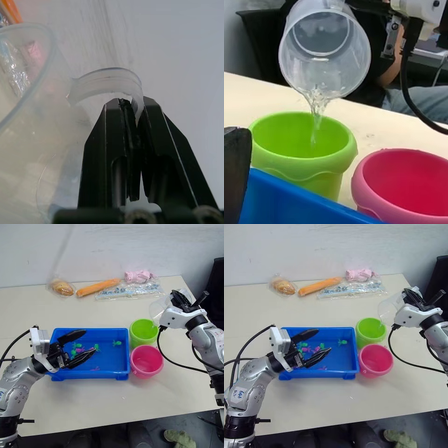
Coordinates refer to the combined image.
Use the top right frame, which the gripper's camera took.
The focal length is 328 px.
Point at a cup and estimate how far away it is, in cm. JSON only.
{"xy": [323, 47], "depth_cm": 34.6}
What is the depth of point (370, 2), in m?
0.299
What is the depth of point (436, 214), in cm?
32.6
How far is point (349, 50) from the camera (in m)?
0.327
